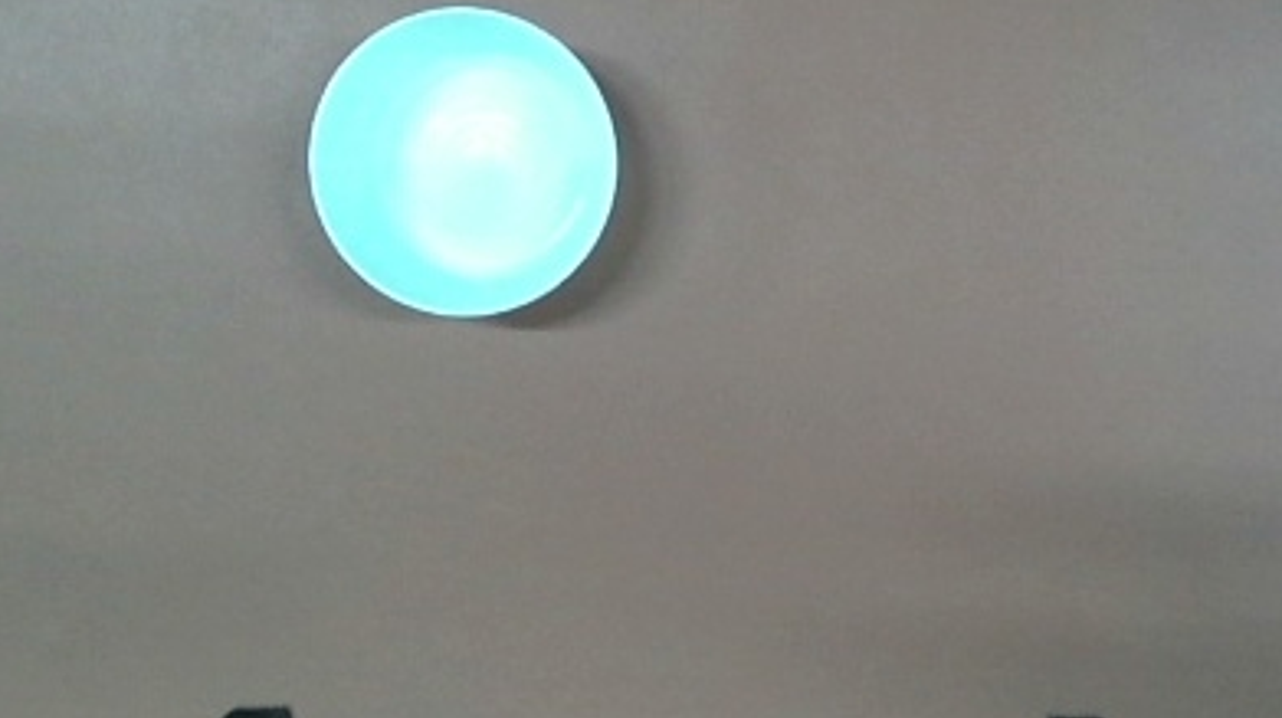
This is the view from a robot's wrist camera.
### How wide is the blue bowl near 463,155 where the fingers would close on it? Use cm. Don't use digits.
twelve centimetres

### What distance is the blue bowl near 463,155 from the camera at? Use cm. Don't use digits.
fifty-three centimetres

